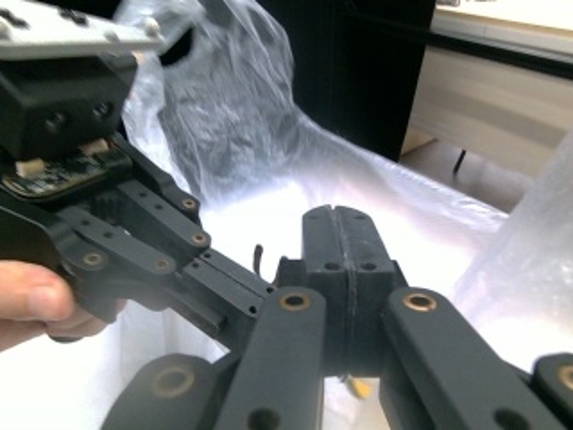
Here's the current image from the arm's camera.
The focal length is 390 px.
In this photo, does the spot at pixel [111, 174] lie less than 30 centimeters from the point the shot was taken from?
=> Yes.
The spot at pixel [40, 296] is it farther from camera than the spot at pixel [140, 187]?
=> No.
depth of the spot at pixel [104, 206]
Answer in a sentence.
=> The camera sees the spot at pixel [104, 206] at a depth of 16.4 centimeters.
